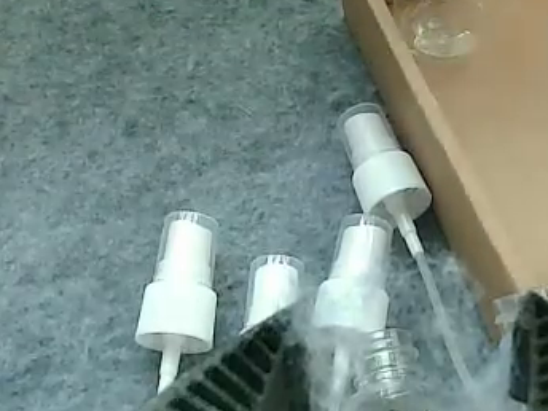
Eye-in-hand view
Operator: Need depth of the white spray tops seen at (x=179, y=284) from the camera.
A) 109 millimetres B) 217 millimetres C) 54 millimetres
Robot: B)
Operator: Where along the depth axis is pixel (x=399, y=230), counting from the camera?
A) 231 millimetres B) 461 millimetres C) 1833 millimetres D) 919 millimetres
Robot: A)
Operator: Pixel (x=99, y=230) is how far from the camera?
A) 250 millimetres B) 159 millimetres
Robot: A)
Operator: pixel (x=378, y=163) further than 500 millimetres from cam
A) Yes B) No
Robot: B)
